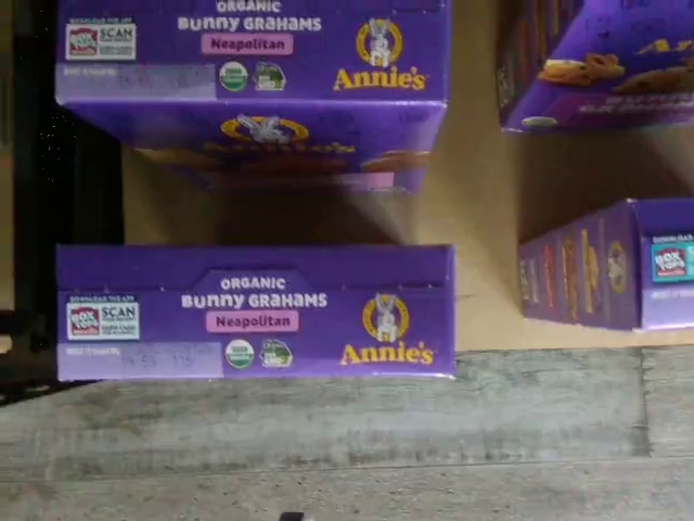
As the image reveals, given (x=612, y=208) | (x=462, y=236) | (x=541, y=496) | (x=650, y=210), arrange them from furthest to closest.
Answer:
1. (x=541, y=496)
2. (x=462, y=236)
3. (x=612, y=208)
4. (x=650, y=210)

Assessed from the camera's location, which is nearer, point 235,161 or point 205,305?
point 205,305

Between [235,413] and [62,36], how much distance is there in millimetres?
326

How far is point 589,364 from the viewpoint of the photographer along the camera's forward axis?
48.1 centimetres

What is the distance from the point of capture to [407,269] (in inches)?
8.69

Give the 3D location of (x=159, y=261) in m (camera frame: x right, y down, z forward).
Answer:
(-0.067, -0.004, 0.223)

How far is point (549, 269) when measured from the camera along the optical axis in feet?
1.115

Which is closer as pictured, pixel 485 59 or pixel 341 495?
pixel 485 59

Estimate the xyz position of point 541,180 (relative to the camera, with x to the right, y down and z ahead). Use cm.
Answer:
(11.9, -5.9, 42.0)

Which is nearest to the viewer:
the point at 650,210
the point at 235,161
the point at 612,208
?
the point at 650,210

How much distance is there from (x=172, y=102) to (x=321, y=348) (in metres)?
0.100

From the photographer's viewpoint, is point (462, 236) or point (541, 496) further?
point (541, 496)

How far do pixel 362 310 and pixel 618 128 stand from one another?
0.273 m

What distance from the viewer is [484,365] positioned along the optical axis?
48.5 cm

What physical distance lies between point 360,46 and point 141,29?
0.076 metres

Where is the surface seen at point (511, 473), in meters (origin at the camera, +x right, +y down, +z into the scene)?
(0.113, 0.146, 0.478)

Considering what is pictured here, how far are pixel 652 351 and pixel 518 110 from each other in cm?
21.9

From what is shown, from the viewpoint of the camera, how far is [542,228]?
0.419 metres

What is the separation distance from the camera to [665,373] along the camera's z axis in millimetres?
477

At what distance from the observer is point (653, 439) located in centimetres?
47.4

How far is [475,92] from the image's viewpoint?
42.6 cm

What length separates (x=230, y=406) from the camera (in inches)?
19.53

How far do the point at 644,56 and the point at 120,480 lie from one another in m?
0.446
